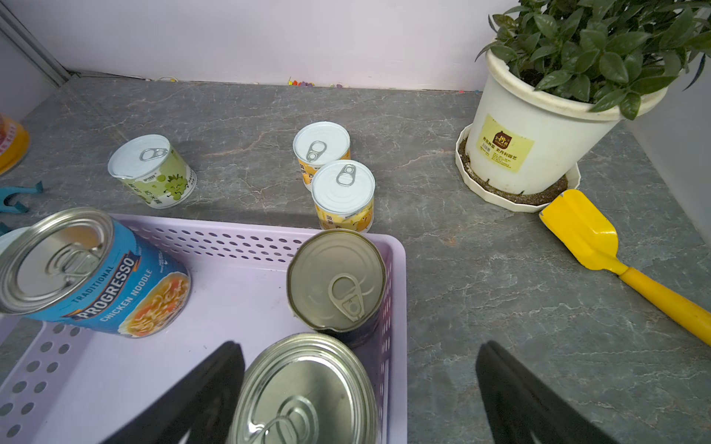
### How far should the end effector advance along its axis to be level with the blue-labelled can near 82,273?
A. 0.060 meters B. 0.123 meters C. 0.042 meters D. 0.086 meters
D

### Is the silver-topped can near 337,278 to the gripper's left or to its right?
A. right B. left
B

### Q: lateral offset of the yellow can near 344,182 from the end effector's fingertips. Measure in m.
0.017 meters left

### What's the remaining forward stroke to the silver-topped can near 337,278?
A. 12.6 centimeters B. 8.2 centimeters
B

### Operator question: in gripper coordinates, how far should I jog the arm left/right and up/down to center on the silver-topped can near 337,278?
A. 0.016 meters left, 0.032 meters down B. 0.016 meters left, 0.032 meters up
A

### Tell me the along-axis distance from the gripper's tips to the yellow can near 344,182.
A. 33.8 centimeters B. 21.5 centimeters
B

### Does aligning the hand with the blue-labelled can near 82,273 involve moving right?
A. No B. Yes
A

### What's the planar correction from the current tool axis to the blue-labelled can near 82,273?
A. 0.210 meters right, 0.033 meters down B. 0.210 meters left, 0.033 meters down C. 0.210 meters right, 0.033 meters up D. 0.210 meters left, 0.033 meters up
B

